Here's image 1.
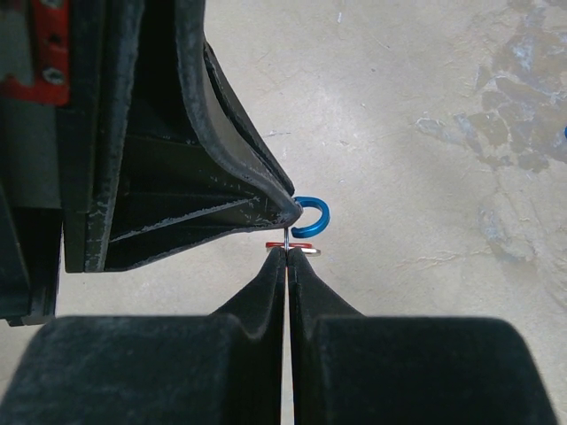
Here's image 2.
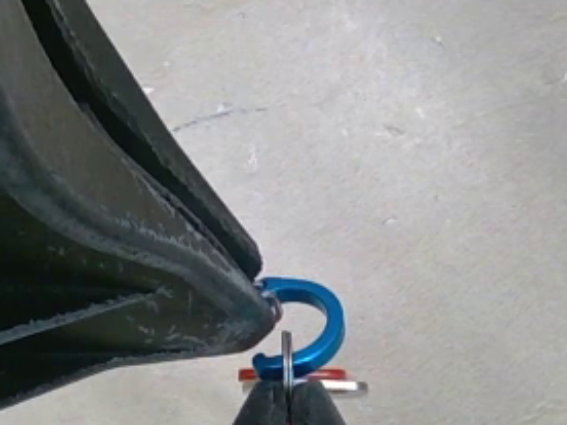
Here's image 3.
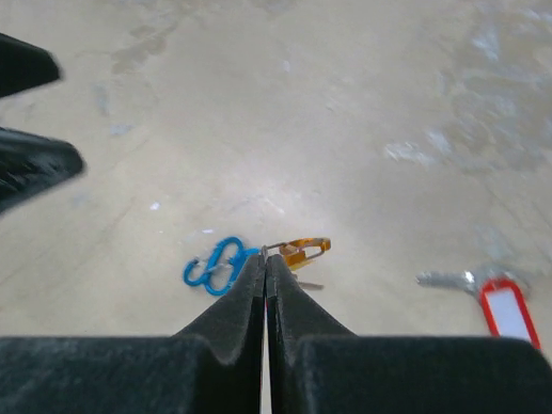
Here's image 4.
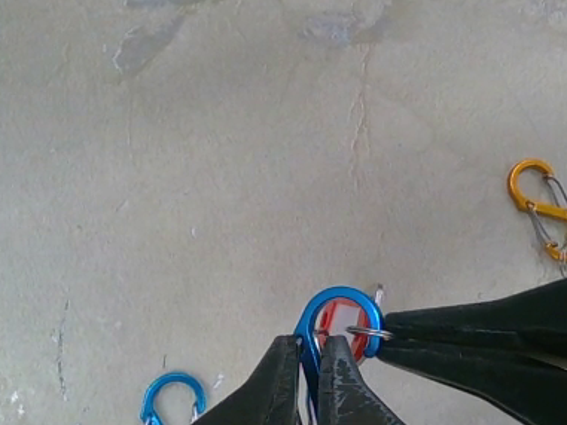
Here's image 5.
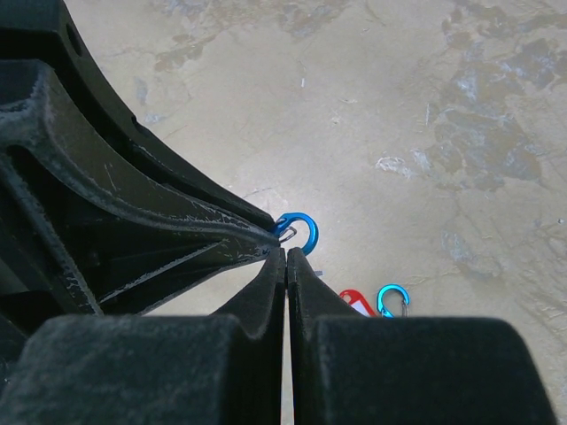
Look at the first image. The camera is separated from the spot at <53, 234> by 9.1 cm.
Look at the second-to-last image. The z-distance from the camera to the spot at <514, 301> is 11.1 cm.
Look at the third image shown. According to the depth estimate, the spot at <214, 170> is 32.7 cm from the camera.
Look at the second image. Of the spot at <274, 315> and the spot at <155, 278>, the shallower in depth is the spot at <155, 278>.
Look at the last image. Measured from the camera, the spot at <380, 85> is 29.9 cm away.
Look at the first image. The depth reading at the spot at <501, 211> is 23.4 cm.
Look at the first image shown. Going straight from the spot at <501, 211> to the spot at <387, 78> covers 12.5 cm.
